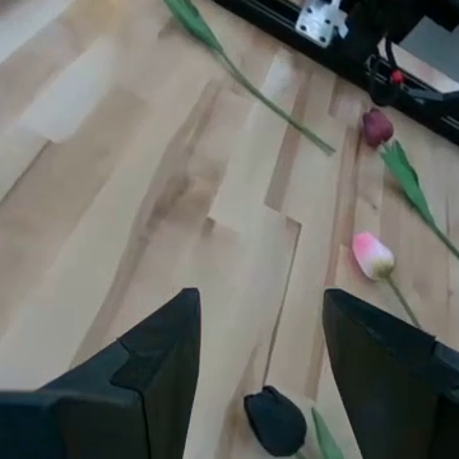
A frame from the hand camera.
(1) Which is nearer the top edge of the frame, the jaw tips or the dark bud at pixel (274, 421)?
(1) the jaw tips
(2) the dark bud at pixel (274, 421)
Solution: 1
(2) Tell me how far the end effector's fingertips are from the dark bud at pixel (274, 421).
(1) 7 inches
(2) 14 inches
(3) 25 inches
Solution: 1
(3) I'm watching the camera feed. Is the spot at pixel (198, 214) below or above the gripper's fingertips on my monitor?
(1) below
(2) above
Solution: 2
